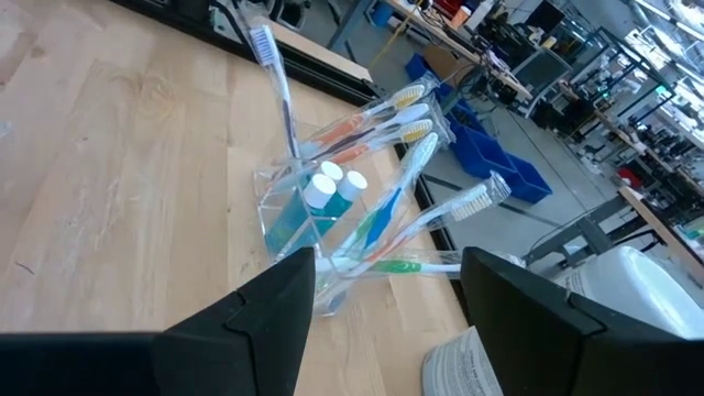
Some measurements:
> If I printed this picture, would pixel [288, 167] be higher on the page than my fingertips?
yes
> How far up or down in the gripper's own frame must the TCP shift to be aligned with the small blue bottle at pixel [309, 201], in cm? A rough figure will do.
5 down
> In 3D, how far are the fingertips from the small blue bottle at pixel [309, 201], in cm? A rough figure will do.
20
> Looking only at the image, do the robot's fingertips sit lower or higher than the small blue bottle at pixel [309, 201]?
lower
